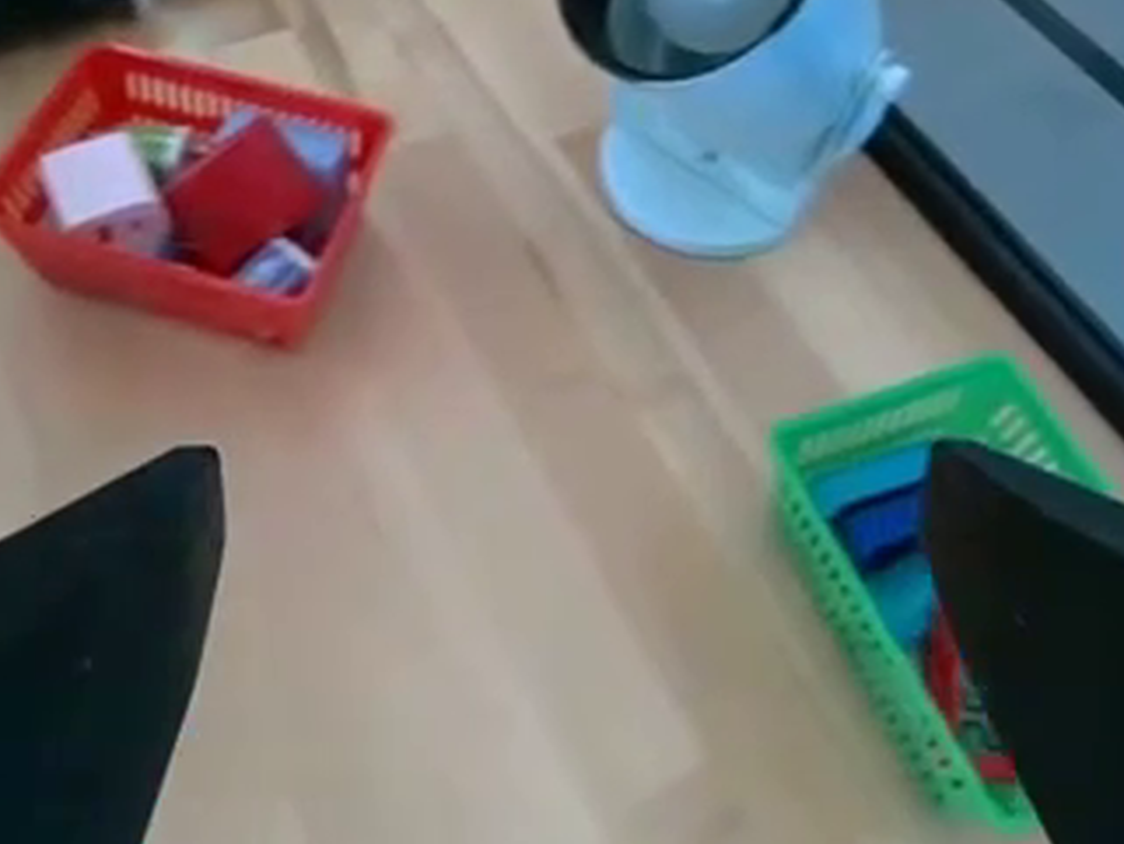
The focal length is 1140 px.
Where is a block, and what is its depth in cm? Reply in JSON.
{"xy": [99, 183], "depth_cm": 47.7}
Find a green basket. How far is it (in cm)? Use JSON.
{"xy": [978, 400], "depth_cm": 45.7}
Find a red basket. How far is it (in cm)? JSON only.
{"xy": [120, 85], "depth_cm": 54.1}
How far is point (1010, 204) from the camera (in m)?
1.738
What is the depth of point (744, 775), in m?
0.408
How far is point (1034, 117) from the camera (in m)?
1.857
